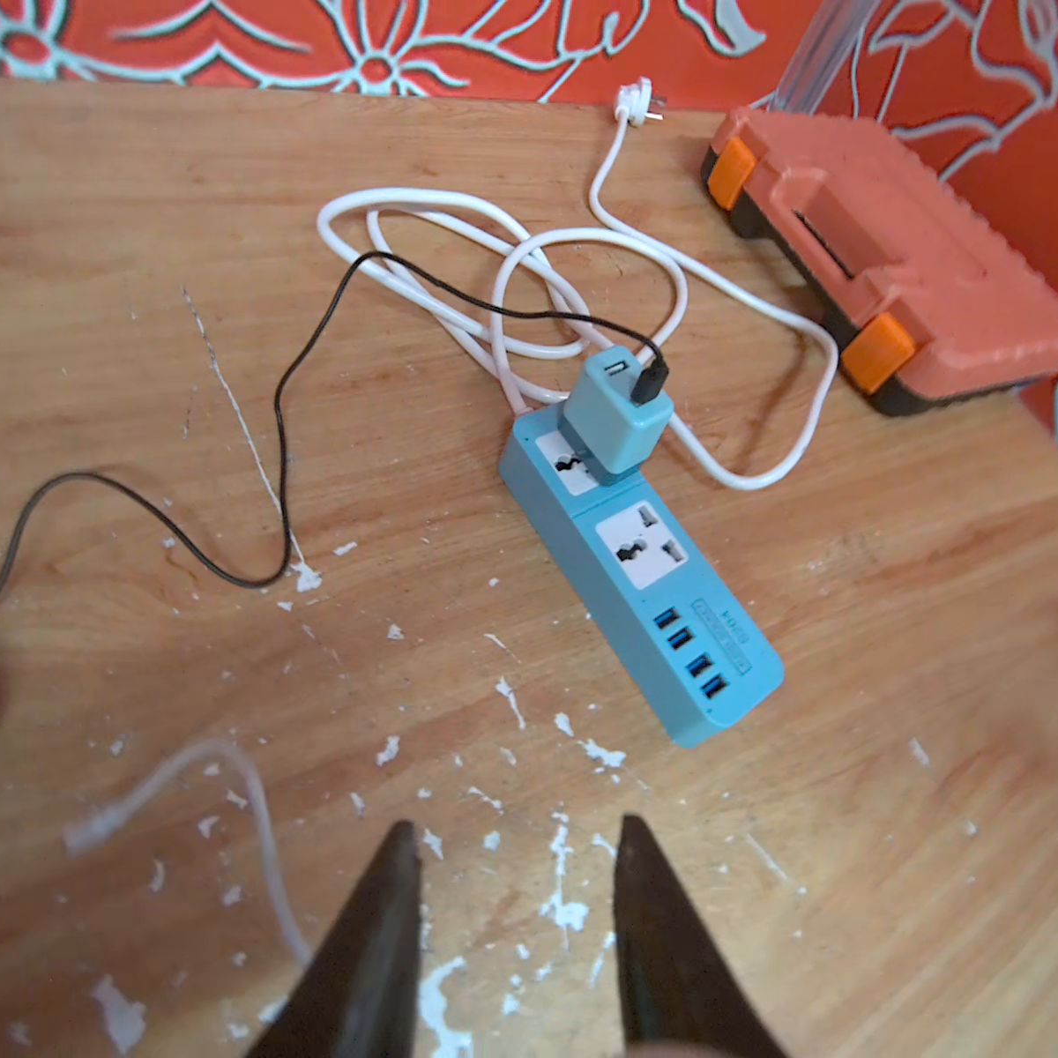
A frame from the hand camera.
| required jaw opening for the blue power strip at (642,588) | 2.2 inches |
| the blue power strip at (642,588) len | 6.1 inches |
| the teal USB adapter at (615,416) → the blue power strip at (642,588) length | 2.8 inches |
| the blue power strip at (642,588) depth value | 10.2 inches |
